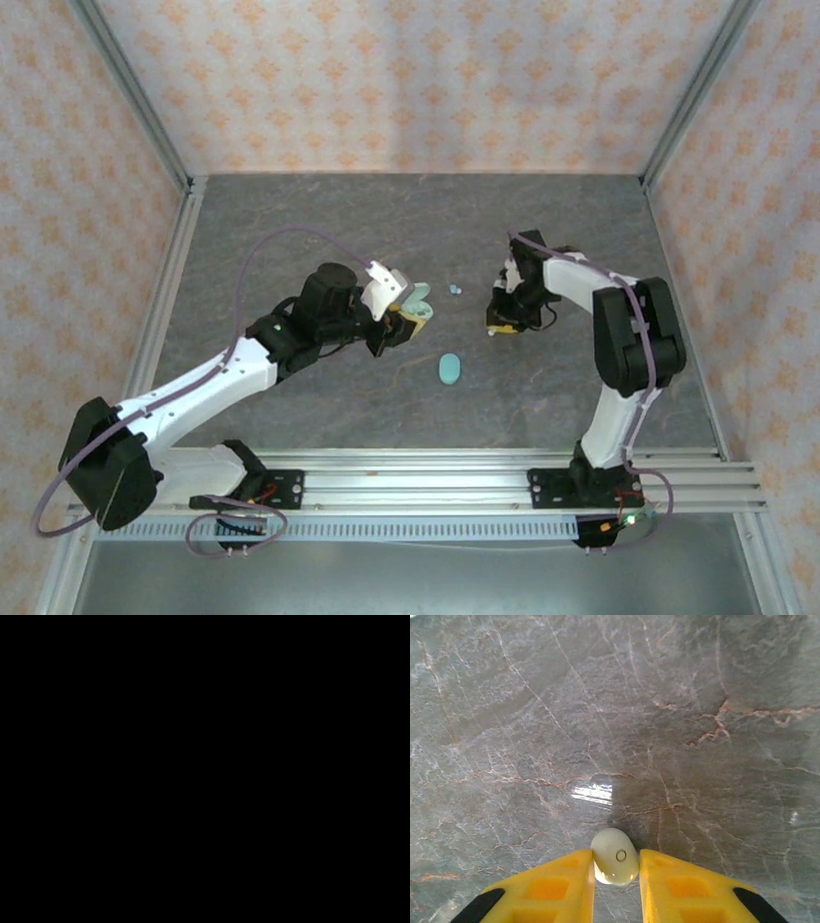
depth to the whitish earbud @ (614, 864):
4 inches
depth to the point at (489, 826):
5 inches
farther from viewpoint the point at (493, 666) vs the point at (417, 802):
The point at (417, 802)
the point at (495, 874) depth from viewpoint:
6 inches
